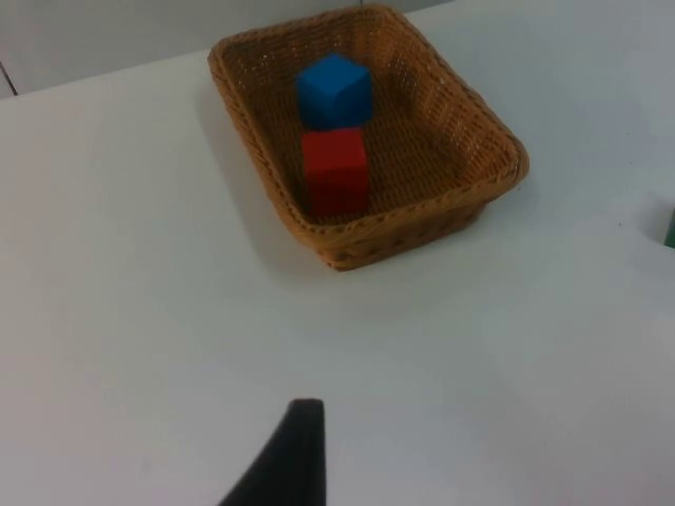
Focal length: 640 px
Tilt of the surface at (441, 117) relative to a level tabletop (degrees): 73
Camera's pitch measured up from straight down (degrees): 41
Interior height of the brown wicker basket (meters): 0.05
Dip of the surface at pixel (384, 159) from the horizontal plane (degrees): 1
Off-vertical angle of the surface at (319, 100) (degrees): 2
